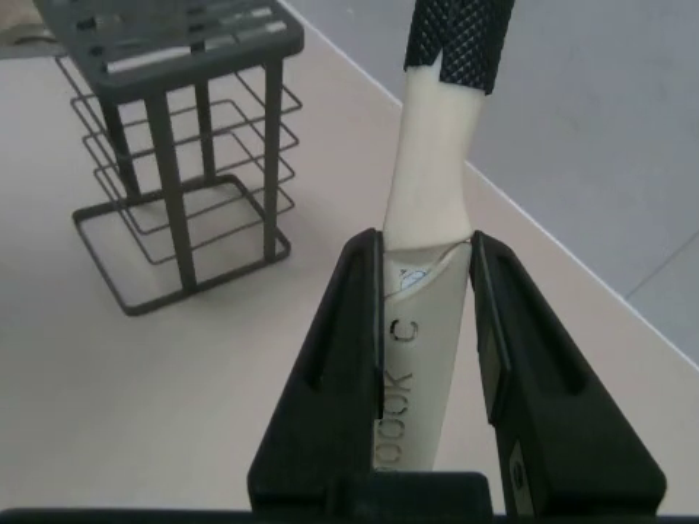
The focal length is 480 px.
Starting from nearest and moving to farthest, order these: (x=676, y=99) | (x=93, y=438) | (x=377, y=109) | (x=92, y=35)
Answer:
(x=92, y=35) → (x=93, y=438) → (x=676, y=99) → (x=377, y=109)

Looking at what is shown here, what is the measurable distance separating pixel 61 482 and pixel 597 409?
35.6 cm

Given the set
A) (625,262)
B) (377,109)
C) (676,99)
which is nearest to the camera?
(676,99)

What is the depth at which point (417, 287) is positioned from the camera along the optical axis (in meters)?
0.116

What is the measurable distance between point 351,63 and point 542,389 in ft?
2.445

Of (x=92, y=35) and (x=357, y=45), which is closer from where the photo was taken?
(x=92, y=35)

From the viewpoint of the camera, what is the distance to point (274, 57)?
29.4 centimetres

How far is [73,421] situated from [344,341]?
13.20 inches

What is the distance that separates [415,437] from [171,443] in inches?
11.03

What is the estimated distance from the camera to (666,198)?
45.0cm

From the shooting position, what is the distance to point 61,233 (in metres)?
0.452

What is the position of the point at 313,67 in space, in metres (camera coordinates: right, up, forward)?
(-0.054, 0.303, 0.750)

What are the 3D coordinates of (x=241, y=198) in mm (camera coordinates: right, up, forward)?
(-117, 69, 533)

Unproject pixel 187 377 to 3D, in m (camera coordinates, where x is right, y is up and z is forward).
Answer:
(-0.127, -0.091, 0.389)

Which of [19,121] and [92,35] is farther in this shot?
[19,121]

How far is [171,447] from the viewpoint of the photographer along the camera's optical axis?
352mm

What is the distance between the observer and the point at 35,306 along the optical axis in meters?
0.400

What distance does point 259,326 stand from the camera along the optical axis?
1.433ft

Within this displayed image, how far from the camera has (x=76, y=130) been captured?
1.795 feet

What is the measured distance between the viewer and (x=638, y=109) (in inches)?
17.48

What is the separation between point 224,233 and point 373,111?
32.1 cm

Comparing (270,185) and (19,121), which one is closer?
(270,185)

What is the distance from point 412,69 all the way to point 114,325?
36.9 centimetres
